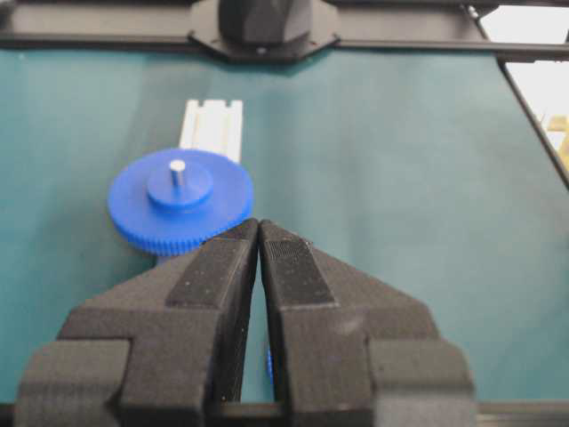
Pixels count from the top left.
I need to know which is nearer the camera, the spot at pixel (x=206, y=262) or the spot at pixel (x=348, y=203). Tell me briefly. The spot at pixel (x=206, y=262).
I want to know how far the spot at pixel (x=348, y=203) is from the spot at pixel (x=183, y=84). Tell me briefly. About 0.238 m, straight-line.
Of the spot at pixel (x=404, y=159) and the spot at pixel (x=455, y=67), is the latter farther from the camera? Write 1 for yes and 0 for no. 1
How far away from the viewer does the spot at pixel (x=380, y=50) sit? Answer in a sentence. I'd say 0.655 m.
Check whether the distance from the camera to the spot at pixel (x=183, y=84) is below 0.3 m. Write 1 for yes and 0 for no. 0
Estimate depth: the spot at pixel (x=393, y=76). Answer in a sentence. The spot at pixel (x=393, y=76) sits about 0.617 m away.
